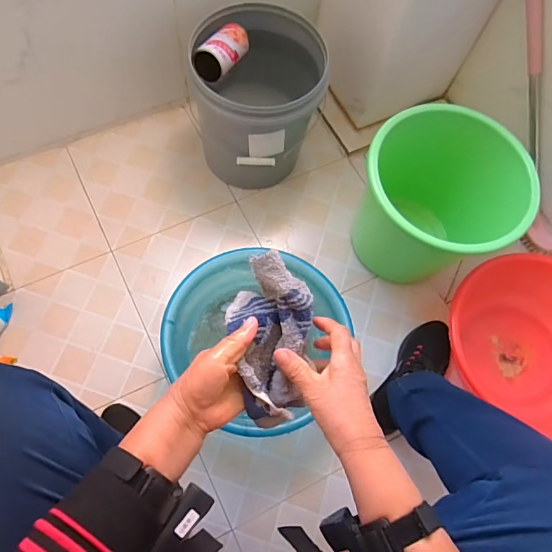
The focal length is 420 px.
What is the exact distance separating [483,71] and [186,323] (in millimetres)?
813

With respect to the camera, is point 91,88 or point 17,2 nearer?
point 17,2

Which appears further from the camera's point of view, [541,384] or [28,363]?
[541,384]

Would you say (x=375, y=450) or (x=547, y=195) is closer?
(x=375, y=450)

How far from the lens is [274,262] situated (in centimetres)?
42.2

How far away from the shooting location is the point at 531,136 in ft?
2.940

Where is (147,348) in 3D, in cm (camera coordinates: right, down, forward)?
(-25.8, 14.5, 81.6)

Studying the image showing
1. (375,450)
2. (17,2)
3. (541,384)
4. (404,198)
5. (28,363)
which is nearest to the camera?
(375,450)

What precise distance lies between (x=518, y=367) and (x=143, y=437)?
78.8 cm

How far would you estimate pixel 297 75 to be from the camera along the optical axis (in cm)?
87.1

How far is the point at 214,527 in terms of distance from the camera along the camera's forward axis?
700 mm

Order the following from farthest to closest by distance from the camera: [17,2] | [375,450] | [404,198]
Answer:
[404,198], [17,2], [375,450]

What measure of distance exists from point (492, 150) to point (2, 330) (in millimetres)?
968

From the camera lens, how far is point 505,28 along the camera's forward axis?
0.859 meters

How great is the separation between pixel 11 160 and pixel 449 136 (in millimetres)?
913

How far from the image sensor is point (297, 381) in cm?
41.9

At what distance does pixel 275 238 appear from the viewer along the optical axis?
935mm

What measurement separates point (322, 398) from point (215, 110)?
56.7 centimetres

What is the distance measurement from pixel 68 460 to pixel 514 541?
16.60 inches

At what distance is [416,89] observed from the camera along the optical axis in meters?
1.010

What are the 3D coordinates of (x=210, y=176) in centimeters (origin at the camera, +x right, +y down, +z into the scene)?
(-15.1, -22.5, 96.3)

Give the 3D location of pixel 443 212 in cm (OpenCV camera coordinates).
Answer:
(35.4, -13.3, 93.0)

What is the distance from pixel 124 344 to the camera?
0.813 m
